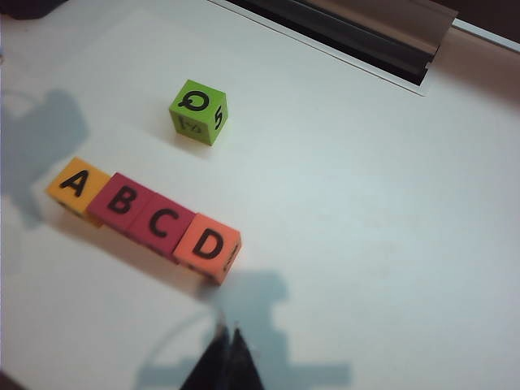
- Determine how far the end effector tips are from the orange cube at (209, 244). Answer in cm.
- 28 cm
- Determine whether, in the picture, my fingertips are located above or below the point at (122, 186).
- below
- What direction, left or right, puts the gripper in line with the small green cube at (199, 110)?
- left
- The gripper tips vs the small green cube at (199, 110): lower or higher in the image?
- lower
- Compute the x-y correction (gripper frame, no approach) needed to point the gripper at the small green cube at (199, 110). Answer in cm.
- 8 cm left, 6 cm down
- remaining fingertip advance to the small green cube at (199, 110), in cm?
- 36 cm
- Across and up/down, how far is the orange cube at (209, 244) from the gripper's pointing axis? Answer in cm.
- 5 cm left, 16 cm down
